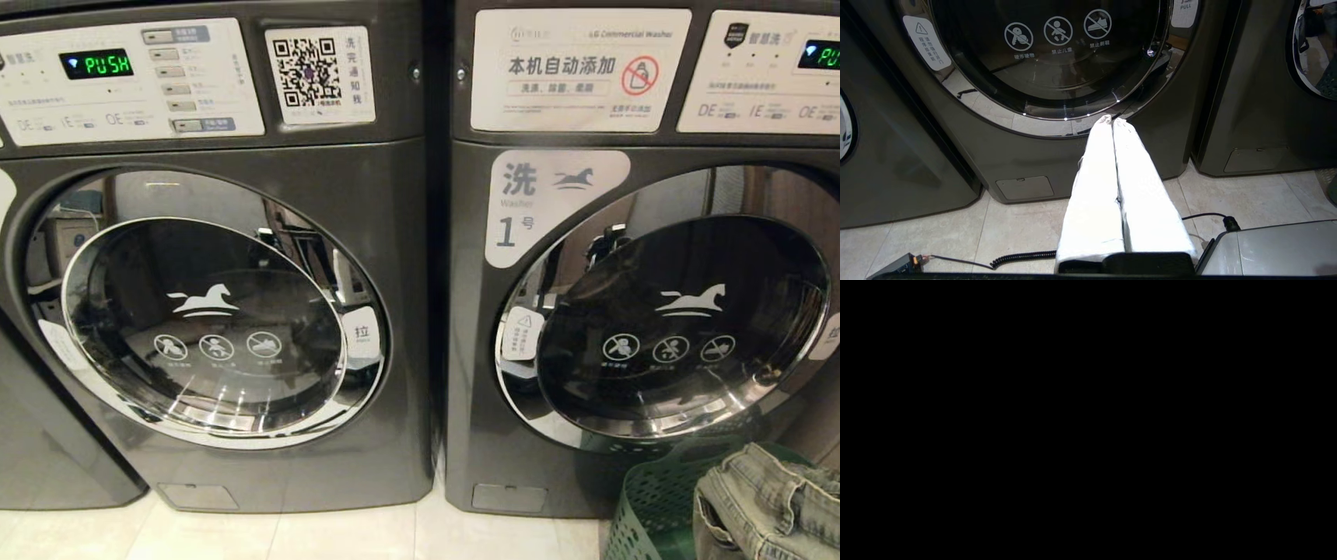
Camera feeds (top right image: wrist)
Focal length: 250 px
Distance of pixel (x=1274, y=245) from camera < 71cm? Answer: Yes
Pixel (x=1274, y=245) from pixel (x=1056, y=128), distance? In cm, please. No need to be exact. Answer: Somewhere around 50cm.
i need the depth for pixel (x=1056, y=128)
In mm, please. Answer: The camera is 617mm from pixel (x=1056, y=128).
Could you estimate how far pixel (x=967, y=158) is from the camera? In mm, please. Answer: Roughly 701mm from the viewpoint.
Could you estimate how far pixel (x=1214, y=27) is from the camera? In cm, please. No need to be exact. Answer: Approximately 52cm.
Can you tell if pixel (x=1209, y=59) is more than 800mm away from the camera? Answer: No
